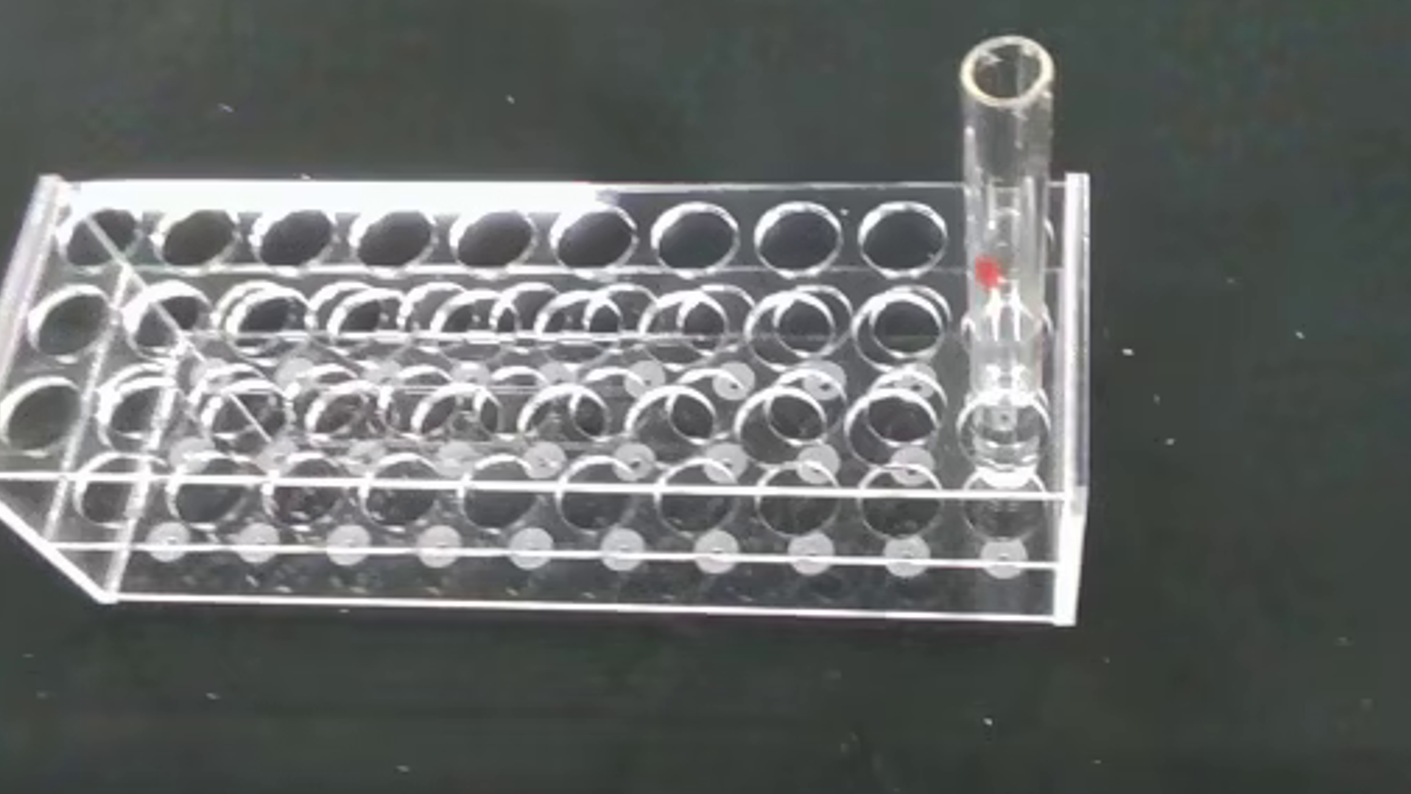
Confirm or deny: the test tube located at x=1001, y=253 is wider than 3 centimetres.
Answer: no
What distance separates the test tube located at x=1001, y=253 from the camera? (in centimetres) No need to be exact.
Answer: 34 centimetres
